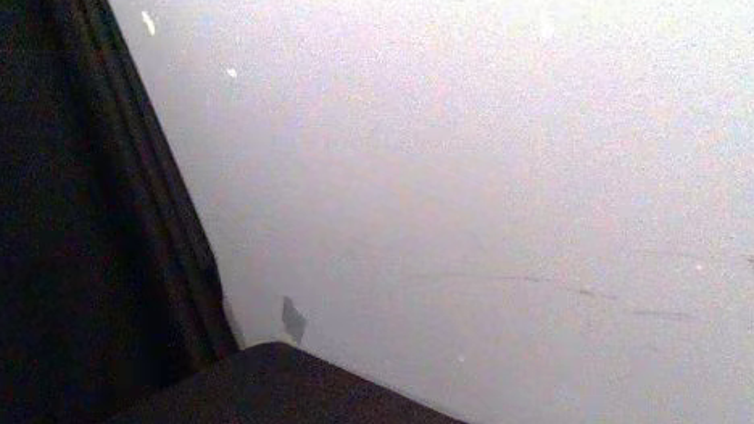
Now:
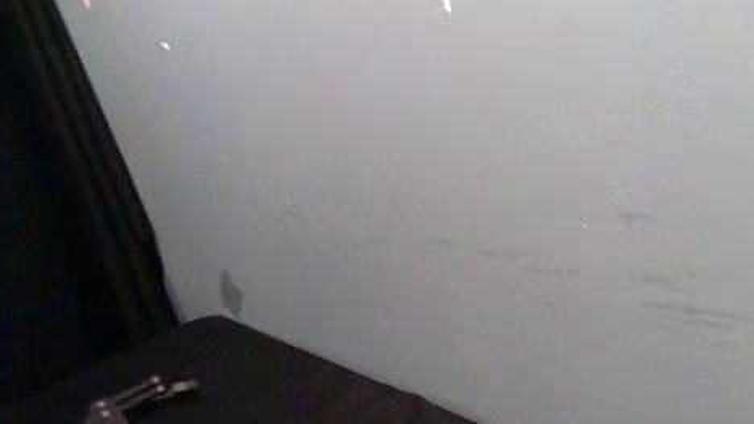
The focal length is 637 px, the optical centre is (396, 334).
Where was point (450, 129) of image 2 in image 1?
[544, 162]
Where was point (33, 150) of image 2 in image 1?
[97, 178]
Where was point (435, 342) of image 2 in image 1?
[517, 382]
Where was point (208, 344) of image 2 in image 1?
[270, 373]
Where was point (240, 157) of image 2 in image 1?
[308, 185]
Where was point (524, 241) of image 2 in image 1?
[626, 281]
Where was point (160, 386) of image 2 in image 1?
out of view
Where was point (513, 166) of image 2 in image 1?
[616, 202]
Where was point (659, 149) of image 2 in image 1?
out of view
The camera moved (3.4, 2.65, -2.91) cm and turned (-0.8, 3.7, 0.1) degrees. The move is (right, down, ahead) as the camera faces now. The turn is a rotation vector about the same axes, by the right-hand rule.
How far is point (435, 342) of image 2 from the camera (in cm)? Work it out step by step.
In image 1: (517, 382)
Lens distortion: small
With the camera's turn undone = (517, 382) rotated by (0.8, -3.7, -0.1) degrees = (475, 372)
Parallax in x = 475 - 435 = 40 px
Pixels from centre = 475 - 396 = 79 px
Depth = (focal length * move right - pixels from centre * move ahead) / parallax = (637 * 3.4 - 79 * (-2.91)) / 40 = (2165.8 - (-229.89)) / 40 = 2395.69 / 40 = 59.9 cm
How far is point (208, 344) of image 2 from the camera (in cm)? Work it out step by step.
In image 1: (270, 373)
Lens distortion: small
With the camera's turn undone = (270, 373) rotated by (0.8, -3.7, -0.1) degrees = (227, 365)
Parallax in y = 365 - 344 = 21 px
Pixels from centre = 365 - 334 = 31 px
Depth = (focal length * move down - pixels from centre * move ahead) / parallax = (637 * 2.65 - 31 * (-2.91)) / 21 = (1688.05 - (-90.21)) / 21 = 1778.26 / 21 = 84.7 cm
